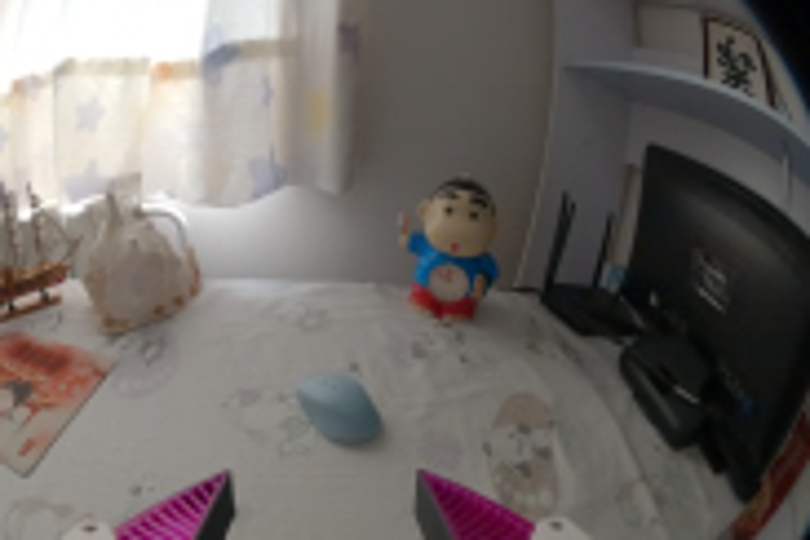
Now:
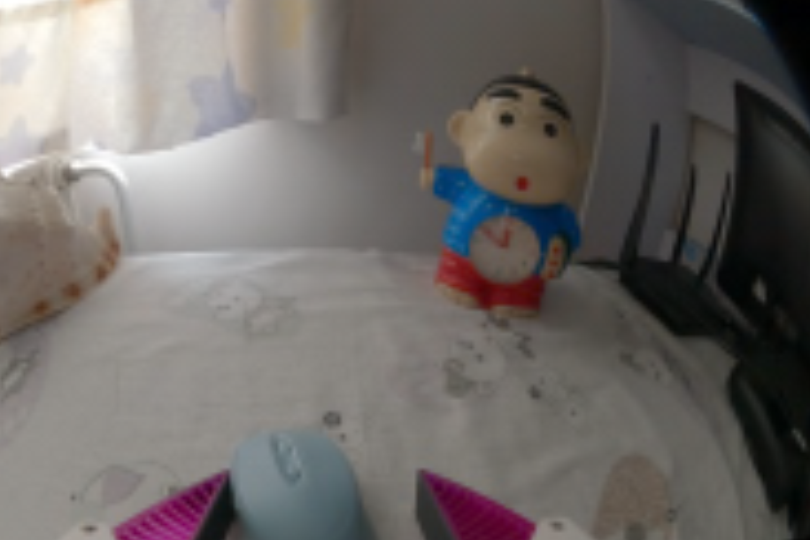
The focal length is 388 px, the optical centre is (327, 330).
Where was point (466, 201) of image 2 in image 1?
[426, 255]
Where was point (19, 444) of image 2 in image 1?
[173, 384]
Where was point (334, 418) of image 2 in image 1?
[355, 366]
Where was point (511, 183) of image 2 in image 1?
[449, 247]
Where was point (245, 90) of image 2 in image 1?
[281, 163]
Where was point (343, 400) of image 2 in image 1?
[359, 359]
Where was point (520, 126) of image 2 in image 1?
[455, 214]
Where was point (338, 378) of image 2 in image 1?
[356, 350]
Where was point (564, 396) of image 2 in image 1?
[481, 362]
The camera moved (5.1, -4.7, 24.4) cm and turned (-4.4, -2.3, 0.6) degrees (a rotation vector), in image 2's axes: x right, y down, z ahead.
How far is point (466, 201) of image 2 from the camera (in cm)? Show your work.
Match in image 1: (426, 255)
Lens distortion: too large to triangulate
Depth by eye ≈ 31.2 cm
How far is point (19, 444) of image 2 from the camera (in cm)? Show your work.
Match in image 1: (173, 384)
Lens distortion: too large to triangulate
Depth by eye ≈ 19.3 cm
